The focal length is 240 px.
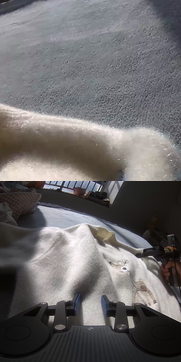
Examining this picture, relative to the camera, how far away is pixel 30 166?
16.9cm

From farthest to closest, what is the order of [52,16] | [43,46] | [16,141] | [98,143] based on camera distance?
[52,16] → [43,46] → [16,141] → [98,143]

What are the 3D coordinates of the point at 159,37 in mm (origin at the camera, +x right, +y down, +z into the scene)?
(86, -69, 300)

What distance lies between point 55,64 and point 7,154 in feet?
0.517

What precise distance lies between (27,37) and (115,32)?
188mm

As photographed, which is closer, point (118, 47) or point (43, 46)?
point (118, 47)

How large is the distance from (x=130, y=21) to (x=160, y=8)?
0.062 meters

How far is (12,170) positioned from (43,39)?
0.279 meters

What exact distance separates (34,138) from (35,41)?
271 millimetres

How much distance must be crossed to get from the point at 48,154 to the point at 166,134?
9.0 cm

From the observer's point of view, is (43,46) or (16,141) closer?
(16,141)

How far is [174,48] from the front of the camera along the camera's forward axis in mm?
270

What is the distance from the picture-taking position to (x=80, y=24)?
417 mm

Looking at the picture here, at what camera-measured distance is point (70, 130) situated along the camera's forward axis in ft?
0.543

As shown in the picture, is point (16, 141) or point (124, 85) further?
point (124, 85)

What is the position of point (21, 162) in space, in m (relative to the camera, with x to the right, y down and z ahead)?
(-0.053, 0.051, 0.174)

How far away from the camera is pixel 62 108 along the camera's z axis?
9.63 inches

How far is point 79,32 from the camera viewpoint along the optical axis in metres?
0.386

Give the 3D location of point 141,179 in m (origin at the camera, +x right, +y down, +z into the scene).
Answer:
(0.023, 0.043, 0.110)

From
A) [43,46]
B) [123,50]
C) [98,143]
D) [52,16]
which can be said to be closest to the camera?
[98,143]

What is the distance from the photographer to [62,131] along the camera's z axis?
170 millimetres

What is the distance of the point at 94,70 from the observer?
11.04 inches

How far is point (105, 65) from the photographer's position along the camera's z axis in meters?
0.282
